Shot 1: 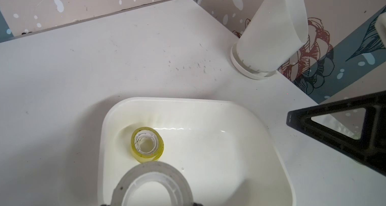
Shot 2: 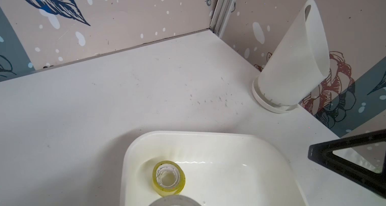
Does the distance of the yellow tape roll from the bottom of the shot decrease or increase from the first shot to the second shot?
decrease
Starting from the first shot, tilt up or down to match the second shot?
up
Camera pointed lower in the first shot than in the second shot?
yes
